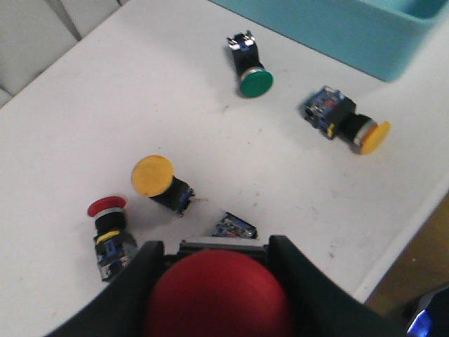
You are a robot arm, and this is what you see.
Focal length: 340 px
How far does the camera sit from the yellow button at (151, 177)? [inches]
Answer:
The camera is separated from the yellow button at (151, 177) by 10.8 inches.
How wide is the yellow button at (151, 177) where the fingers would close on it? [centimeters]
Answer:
The span of the yellow button at (151, 177) from edge to edge is 3.4 centimeters.
